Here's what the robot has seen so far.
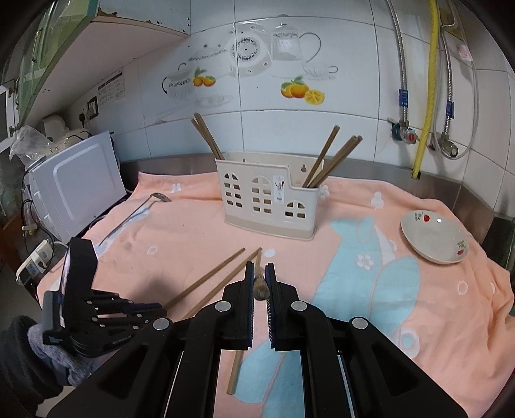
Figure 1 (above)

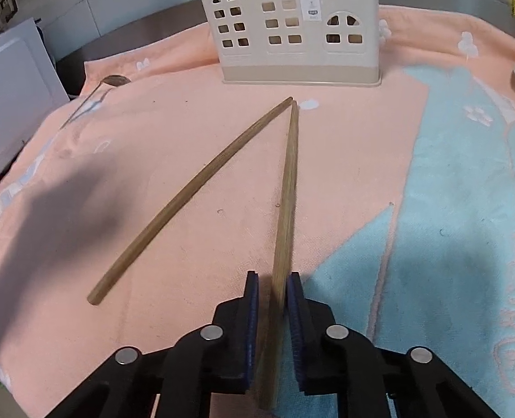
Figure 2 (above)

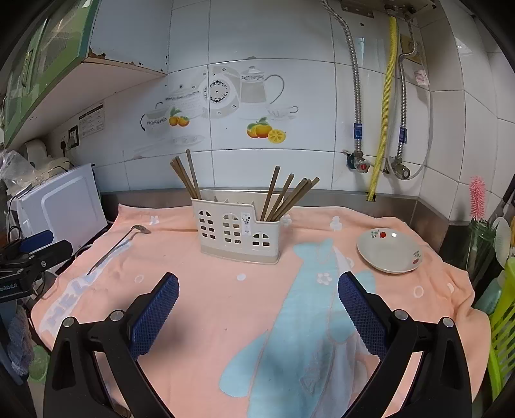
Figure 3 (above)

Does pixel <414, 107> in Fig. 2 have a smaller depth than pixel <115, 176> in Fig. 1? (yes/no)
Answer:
Yes
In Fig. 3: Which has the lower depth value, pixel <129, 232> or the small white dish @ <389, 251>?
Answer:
The small white dish @ <389, 251>
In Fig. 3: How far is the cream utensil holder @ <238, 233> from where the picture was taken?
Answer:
41.4cm
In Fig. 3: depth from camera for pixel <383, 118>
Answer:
37.4cm
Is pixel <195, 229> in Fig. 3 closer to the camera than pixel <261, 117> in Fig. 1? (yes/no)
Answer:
No
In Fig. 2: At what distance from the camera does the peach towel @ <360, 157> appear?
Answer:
18.1cm
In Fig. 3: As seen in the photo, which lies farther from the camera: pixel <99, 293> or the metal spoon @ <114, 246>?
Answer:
The metal spoon @ <114, 246>
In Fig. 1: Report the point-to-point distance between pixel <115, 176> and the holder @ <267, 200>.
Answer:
53.1cm
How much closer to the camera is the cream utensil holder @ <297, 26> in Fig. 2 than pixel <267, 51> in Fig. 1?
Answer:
10.0cm
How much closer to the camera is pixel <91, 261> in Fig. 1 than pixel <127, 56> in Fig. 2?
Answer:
30.8cm
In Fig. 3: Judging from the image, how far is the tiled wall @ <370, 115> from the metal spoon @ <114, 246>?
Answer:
79.3cm
